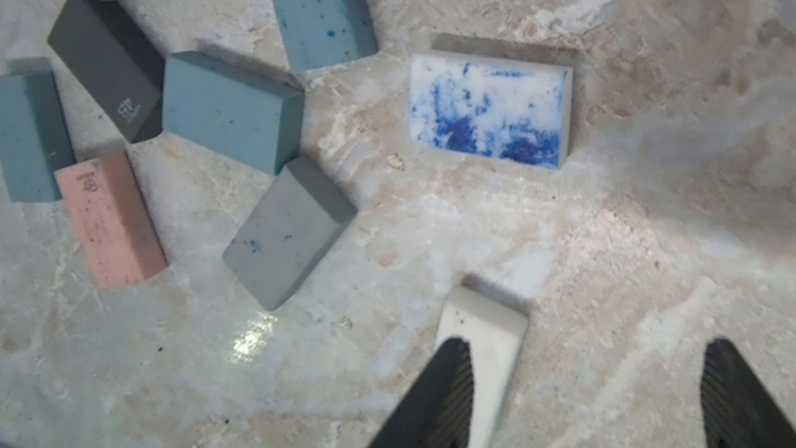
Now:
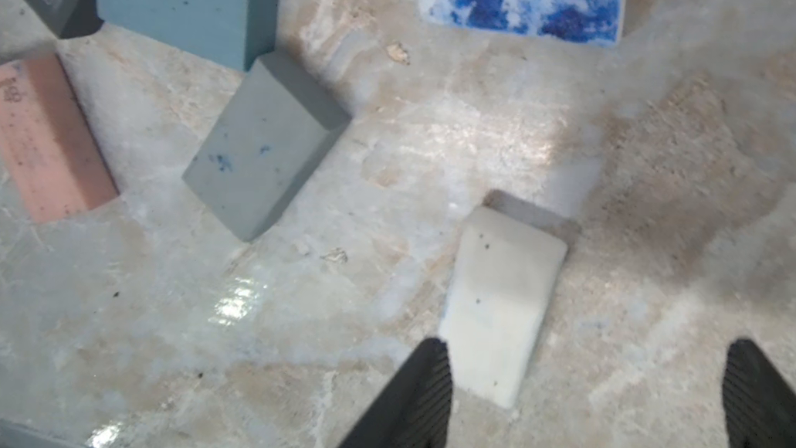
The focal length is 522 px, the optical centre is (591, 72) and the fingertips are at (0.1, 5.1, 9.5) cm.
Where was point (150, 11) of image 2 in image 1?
[203, 125]
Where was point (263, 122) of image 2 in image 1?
[288, 216]
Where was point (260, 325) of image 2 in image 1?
[279, 379]
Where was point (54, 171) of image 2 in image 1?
[119, 248]
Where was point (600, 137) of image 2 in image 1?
[552, 233]
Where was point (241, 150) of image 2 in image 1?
[269, 237]
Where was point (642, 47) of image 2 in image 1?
[583, 165]
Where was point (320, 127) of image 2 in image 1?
[332, 221]
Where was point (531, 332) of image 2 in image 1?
[499, 393]
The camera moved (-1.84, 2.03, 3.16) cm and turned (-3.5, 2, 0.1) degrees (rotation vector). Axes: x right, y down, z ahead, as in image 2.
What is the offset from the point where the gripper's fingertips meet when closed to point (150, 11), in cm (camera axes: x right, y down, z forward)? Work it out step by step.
In image 1: (203, 125)
Lens distortion: small, but non-square pixels can throw off triangulation
Depth ≈ 12.9 cm
Right of the camera = (x - centre x) × depth / focal length = (150 - 591) × 12.9 / 522 = -10.9 cm
Down from the camera = (y - centre y) × depth / focal length = (11 - 72) × 12.9 / 522 = -1.5 cm
Offset = (right, down, depth) - fingertips = (-10.9, -1.5, 12.9) - (0.1, 5.1, 9.5) = (-11.0, -6.6, 3.4) cm
Between the fingers? no
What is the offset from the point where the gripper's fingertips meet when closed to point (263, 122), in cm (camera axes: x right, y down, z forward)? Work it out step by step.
In image 1: (288, 216)
Lens distortion: small, but non-square pixels can throw off triangulation
Depth ≈ 12.9 cm
Right of the camera = (x - centre x) × depth / focal length = (263 - 591) × 12.9 / 522 = -8.1 cm
Down from the camera = (y - centre y) × depth / focal length = (122 - 72) × 12.9 / 522 = 1.2 cm
Offset = (right, down, depth) - fingertips = (-8.1, 1.2, 12.9) - (0.1, 5.1, 9.5) = (-8.2, -3.9, 3.4) cm
Between the fingers? no
